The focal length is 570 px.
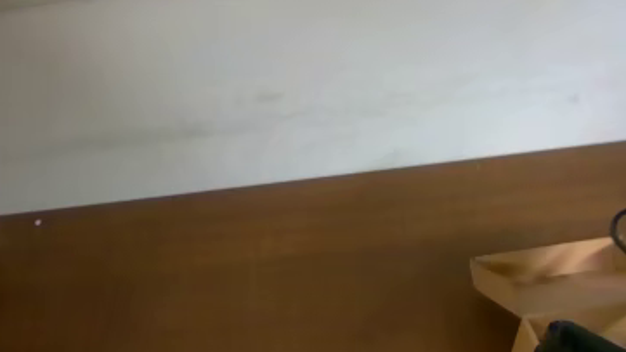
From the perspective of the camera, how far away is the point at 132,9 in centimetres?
69.0

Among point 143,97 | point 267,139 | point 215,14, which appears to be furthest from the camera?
point 267,139

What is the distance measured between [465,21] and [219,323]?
514 mm

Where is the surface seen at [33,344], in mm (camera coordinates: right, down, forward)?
(-374, 225, 733)

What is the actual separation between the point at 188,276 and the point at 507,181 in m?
0.502

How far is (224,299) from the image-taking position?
30.16 inches

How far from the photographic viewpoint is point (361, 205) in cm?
87.4

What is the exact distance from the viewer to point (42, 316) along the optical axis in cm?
76.3

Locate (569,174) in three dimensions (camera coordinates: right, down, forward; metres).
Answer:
(0.390, -0.003, 0.889)

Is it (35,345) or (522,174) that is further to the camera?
(522,174)

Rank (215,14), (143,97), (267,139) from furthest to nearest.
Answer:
(267,139)
(143,97)
(215,14)

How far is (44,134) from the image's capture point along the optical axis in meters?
0.810

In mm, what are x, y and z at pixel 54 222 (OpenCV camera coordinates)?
(-423, 77, 893)

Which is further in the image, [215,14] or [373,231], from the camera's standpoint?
[373,231]

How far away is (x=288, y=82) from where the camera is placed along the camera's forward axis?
2.596 ft

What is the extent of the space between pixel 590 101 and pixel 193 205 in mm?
630

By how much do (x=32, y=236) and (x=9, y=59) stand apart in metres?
0.300

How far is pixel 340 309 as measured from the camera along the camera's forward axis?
2.440 feet

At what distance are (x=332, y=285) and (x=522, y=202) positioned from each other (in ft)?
1.030

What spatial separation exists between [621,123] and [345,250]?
1.588 feet

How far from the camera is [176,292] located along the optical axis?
781 mm

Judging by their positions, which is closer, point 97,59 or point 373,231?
point 97,59

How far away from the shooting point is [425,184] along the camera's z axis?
895 millimetres
